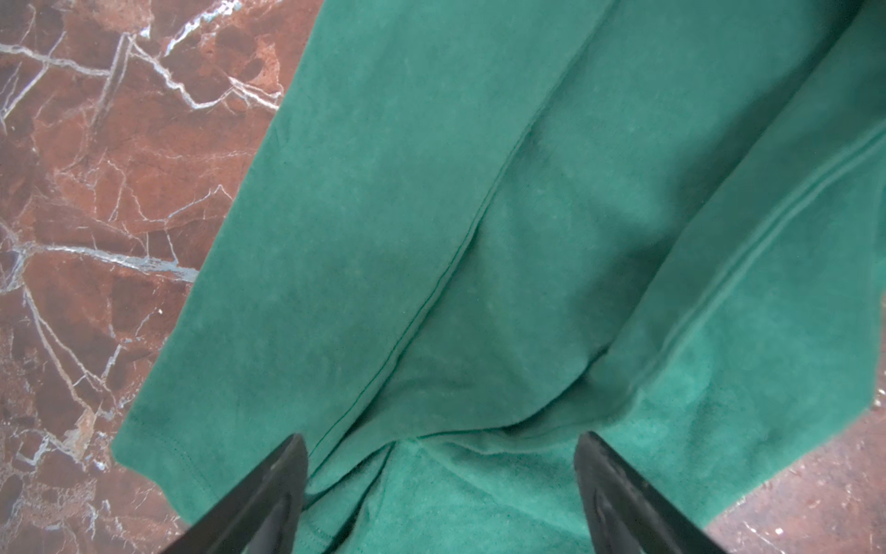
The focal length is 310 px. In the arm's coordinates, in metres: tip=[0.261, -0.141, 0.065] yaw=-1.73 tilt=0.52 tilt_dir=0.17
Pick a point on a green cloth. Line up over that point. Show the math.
Green cloth: pixel (552, 231)
Where the gripper would land: (459, 392)
Offset right in the image ≈ 0.042 m
Offset up in the image ≈ 0.069 m
Image right, in the arm's axes = (cos(yaw), sin(yaw)) = (cos(-1.73), sin(-1.73)) = (-0.159, -0.987)
Image up, in the arm's axes = (-sin(yaw), cos(yaw)) = (0.987, -0.159)
Move = offset right · image right + offset up · image up = 0.042 · (-0.159, -0.987) + 0.069 · (0.987, -0.159) = (0.061, -0.052) m
Goal = tip + move = (0.261, -0.141) + (0.061, -0.052) = (0.322, -0.193) m
Distance to move = √(0.061² + (-0.052)²) = 0.080 m
Already lined up (within 0.02 m)? 0.080 ≥ 0.02, so no
